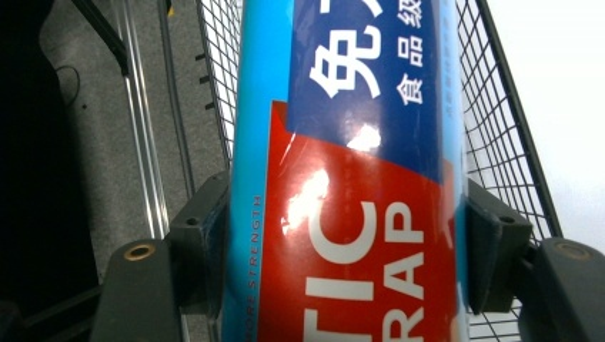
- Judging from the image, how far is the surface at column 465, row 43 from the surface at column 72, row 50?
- 1568 mm
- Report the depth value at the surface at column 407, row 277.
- 60 mm
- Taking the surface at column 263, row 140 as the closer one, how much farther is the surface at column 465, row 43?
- 147 mm
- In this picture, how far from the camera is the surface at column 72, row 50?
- 1278 mm
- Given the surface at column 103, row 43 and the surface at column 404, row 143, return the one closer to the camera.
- the surface at column 404, row 143
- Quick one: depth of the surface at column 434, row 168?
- 63 mm
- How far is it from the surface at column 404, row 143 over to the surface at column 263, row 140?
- 29 mm
